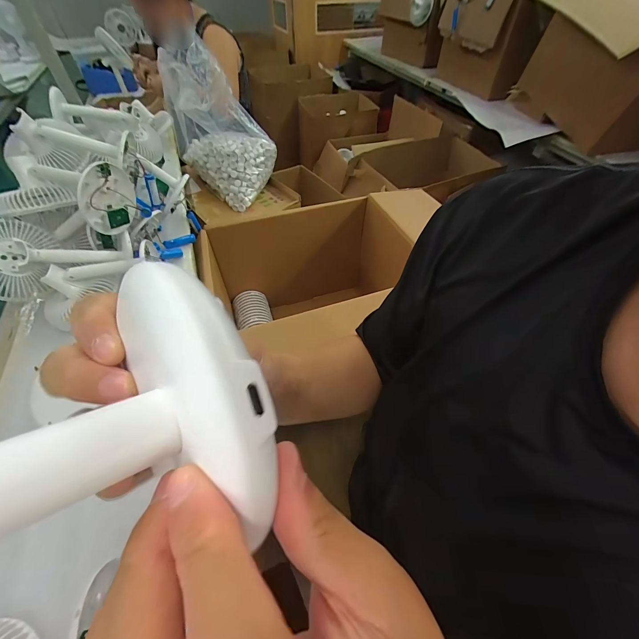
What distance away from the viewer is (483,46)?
1135mm

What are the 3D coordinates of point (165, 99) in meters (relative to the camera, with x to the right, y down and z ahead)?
(-0.446, -0.637, 0.872)

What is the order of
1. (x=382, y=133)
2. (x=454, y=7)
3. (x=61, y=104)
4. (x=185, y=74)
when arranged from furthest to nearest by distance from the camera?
(x=382, y=133), (x=454, y=7), (x=185, y=74), (x=61, y=104)

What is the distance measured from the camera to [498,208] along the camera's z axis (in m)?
0.22

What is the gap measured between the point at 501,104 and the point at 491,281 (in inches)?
57.95

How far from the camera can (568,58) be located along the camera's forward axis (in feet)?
3.44

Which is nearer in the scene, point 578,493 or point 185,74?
point 578,493

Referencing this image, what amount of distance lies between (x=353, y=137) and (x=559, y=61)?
41.32 inches

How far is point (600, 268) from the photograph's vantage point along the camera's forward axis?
163 mm

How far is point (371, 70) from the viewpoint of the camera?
2.21 m

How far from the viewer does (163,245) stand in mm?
653

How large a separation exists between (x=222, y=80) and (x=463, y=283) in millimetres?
988

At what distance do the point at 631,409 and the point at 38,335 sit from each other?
70.1cm

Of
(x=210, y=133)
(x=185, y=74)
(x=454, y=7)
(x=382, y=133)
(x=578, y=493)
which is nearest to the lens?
(x=578, y=493)

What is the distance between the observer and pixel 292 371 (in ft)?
0.83

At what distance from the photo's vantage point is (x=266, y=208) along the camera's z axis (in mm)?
974

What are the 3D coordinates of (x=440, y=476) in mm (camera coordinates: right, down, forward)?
(96, 125, 240)

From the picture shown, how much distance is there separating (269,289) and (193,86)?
0.59m

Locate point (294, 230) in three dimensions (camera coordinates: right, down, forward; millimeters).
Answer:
(-73, -256, 868)

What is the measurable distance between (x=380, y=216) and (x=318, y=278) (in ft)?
0.95

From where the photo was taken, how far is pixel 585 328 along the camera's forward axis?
0.16m

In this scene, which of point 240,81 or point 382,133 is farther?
point 382,133
